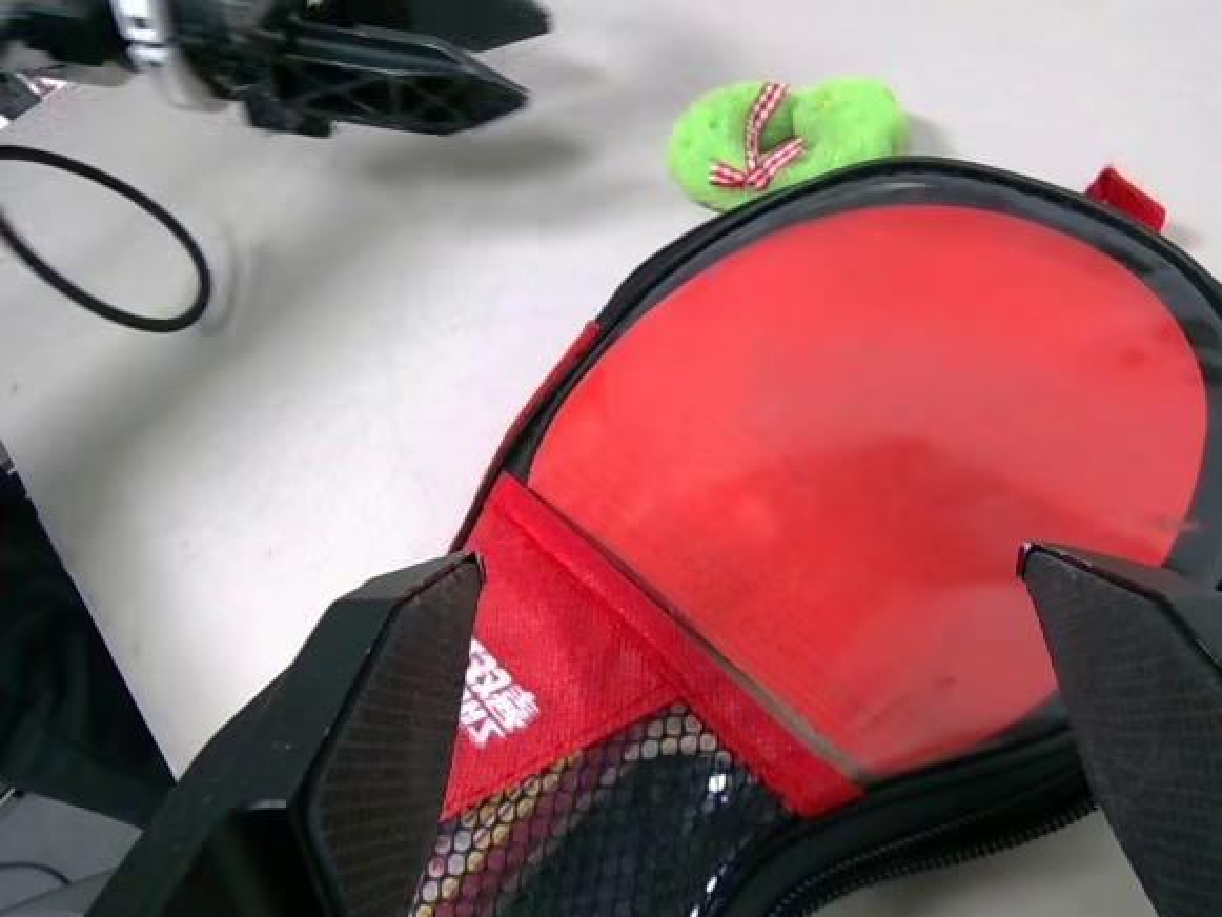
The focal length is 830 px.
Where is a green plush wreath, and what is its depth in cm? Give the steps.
Position in the image: (848, 120)
Opposite edges: (668, 166), (891, 94)
Span in pixels = √((891 − 668)² + (166 − 94)²) = 234 px
True span ≈ 7.3 cm
Distance = focal length × true span ÷ span in pixels = 830 × 7.3 ÷ 234 = 25.9 cm
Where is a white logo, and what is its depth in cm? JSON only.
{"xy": [497, 709], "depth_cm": 17.9}
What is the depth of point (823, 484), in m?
0.19
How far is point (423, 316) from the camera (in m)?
0.30
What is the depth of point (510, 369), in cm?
27.1
